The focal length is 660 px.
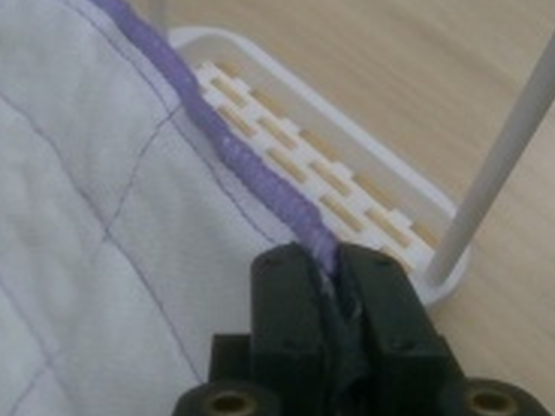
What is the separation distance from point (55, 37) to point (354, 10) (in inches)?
7.44

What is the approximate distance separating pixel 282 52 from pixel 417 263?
133mm

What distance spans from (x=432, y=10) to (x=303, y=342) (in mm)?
304

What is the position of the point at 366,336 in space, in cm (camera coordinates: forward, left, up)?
(8.4, -1.1, -1.7)

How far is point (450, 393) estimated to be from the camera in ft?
0.235

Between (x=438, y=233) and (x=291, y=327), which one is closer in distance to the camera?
(x=291, y=327)

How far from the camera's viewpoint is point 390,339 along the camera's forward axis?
0.257 ft

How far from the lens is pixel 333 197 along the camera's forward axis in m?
0.250

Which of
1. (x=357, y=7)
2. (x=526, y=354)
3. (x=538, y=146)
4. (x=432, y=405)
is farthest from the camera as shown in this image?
(x=357, y=7)

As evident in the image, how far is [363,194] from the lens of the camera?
0.828 ft

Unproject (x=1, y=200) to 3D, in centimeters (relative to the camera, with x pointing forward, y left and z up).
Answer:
(19.3, 8.2, 0.2)

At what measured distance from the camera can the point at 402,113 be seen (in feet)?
0.981

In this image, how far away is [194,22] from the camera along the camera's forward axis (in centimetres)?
32.3

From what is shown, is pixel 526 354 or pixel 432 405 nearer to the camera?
pixel 432 405

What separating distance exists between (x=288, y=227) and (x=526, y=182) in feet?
0.614

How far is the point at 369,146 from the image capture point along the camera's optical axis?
25.9 centimetres

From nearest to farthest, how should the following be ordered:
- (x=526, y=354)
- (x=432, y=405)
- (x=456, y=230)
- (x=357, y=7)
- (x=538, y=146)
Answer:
(x=432, y=405)
(x=456, y=230)
(x=526, y=354)
(x=538, y=146)
(x=357, y=7)

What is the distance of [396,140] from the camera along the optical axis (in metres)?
0.288

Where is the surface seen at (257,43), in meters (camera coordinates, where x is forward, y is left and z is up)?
(0.318, 0.010, 0.078)

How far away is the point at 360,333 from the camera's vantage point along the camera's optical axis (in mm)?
87

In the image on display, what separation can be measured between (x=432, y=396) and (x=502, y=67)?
28.2 centimetres

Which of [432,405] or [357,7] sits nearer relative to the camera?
[432,405]
